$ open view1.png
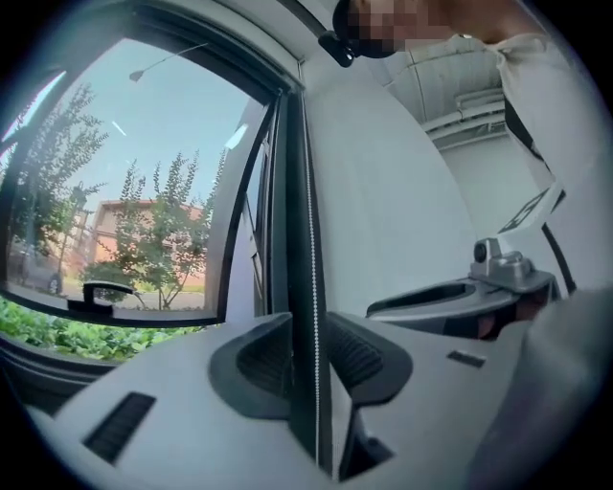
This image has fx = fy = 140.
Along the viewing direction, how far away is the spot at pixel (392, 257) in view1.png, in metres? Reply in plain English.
I'd estimate 0.187 metres.
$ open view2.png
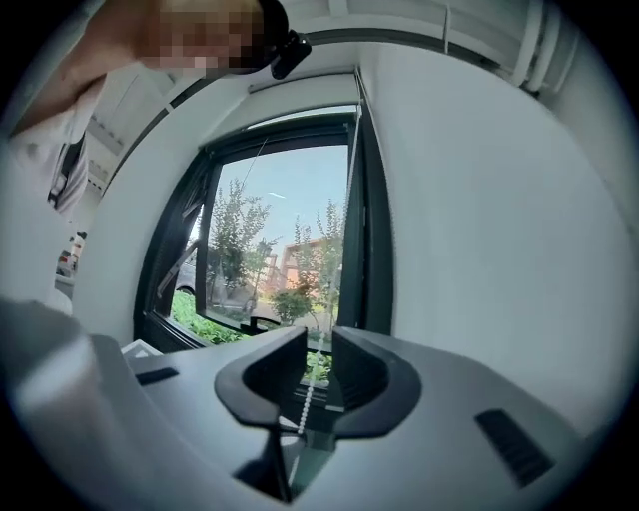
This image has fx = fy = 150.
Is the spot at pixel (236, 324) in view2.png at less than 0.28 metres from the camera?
No
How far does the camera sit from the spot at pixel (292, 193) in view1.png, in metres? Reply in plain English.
The depth is 0.283 metres.
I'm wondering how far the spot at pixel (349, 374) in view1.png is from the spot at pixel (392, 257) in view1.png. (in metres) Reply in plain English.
I get 0.161 metres.
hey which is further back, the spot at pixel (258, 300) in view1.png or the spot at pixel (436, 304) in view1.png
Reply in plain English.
Probably the spot at pixel (258, 300) in view1.png.
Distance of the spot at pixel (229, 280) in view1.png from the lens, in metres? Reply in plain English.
Approximately 0.350 metres.
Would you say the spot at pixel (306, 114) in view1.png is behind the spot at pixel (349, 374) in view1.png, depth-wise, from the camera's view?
Yes
